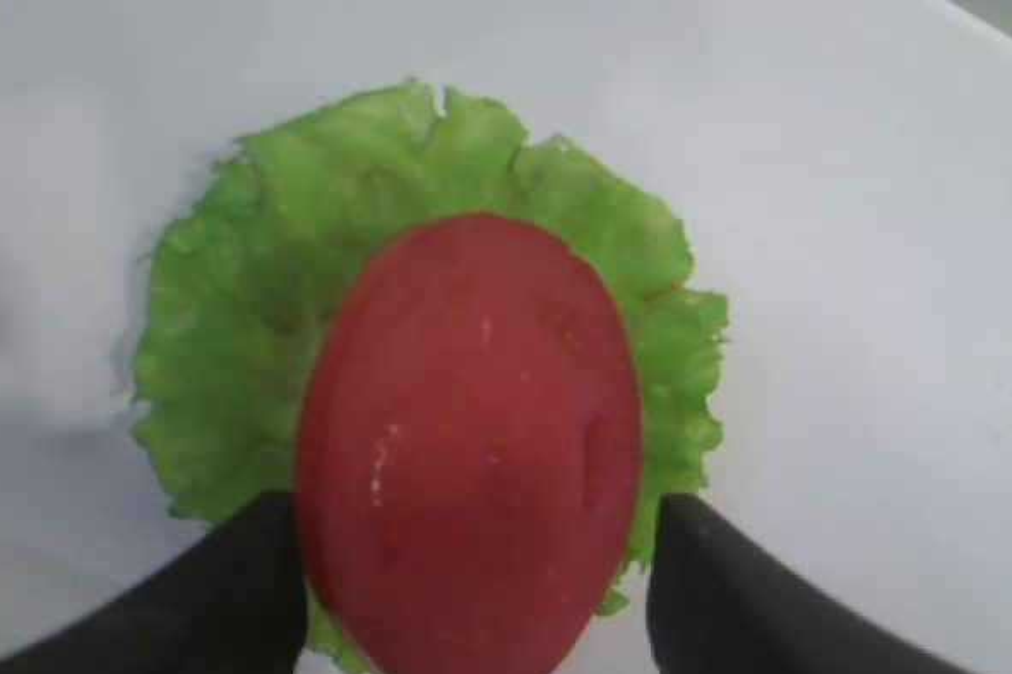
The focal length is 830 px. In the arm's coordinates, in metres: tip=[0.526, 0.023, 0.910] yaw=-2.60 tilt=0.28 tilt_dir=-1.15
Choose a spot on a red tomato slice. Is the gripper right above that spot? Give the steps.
Red tomato slice: pixel (471, 462)
Going straight down, the gripper lands at: (481, 555)
Offset right in the image ≈ -0.002 m
Offset up in the image ≈ 0.015 m
Image right, in the arm's axes = (cos(yaw), sin(yaw)) = (cos(-2.60), sin(-2.60)) = (-0.857, -0.516)
Image up, in the arm's axes = (-sin(yaw), cos(yaw)) = (0.516, -0.857)
Move = offset right × image right + offset up × image up = -0.002 × (-0.857, -0.516) + 0.015 × (0.516, -0.857) = (0.009, -0.012) m
Goal = tip + move = (0.526, 0.023) + (0.009, -0.012) = (0.535, 0.011) m
Length of the move = √(0.009² + (-0.012)²) = 0.015 m
Lined up (within 0.02 m)? 0.015 < 0.02, so yes
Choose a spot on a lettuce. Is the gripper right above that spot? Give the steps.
Lettuce: pixel (274, 289)
Going straight down, the gripper lands at: (481, 555)
Offset right in the image ≈ -0.039 m
Offset up in the image ≈ 0.040 m
Image right, in the arm's axes = (cos(yaw), sin(yaw)) = (cos(-2.60), sin(-2.60)) = (-0.857, -0.516)
Image up, in the arm's axes = (-sin(yaw), cos(yaw)) = (0.516, -0.857)
Move = offset right × image right + offset up × image up = -0.039 × (-0.857, -0.516) + 0.040 × (0.516, -0.857) = (0.054, -0.014) m
Goal = tip + move = (0.526, 0.023) + (0.054, -0.014) = (0.580, 0.009) m
Length of the move = √(0.054² + (-0.014)²) = 0.056 m
Lined up (within 0.02 m)? 0.056 ≥ 0.02, so no
